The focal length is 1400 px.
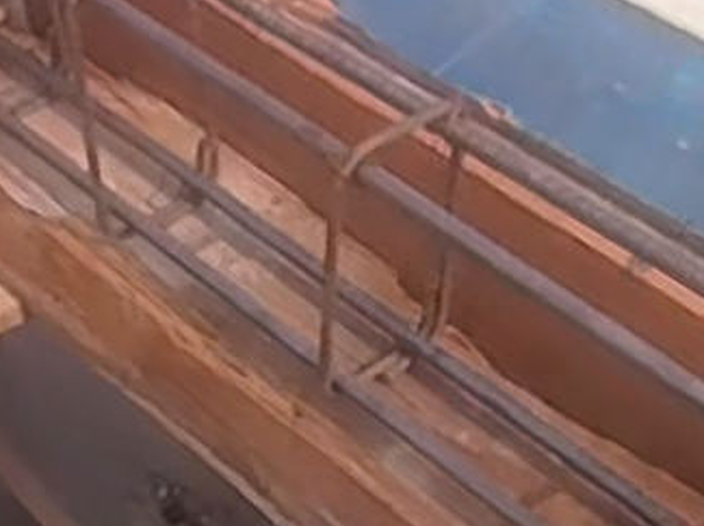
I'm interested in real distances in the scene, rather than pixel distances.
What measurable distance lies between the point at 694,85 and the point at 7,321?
1.262 feet

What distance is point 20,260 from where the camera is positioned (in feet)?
2.464

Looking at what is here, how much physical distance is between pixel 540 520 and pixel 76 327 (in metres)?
0.270

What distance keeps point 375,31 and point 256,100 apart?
165 mm

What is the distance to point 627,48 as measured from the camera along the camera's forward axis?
0.701m

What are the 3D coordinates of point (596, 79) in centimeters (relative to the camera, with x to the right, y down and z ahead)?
(11.7, -8.8, 68.2)

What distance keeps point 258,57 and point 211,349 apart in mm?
144

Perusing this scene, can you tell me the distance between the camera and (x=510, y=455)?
62.4cm

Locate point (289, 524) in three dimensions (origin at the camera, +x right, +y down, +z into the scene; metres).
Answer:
(-0.031, 0.128, 0.681)

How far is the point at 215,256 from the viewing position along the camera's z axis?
706 mm

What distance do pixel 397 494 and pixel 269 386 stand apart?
0.281 feet

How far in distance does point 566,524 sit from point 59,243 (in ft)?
0.972

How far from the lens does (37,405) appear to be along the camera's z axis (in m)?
2.476

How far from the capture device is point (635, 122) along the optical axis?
662 millimetres

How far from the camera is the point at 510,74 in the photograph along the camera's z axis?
0.684 metres

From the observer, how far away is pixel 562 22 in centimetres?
71.7

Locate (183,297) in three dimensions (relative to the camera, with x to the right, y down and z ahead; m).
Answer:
(-0.083, 0.017, 0.687)

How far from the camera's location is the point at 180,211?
725 mm
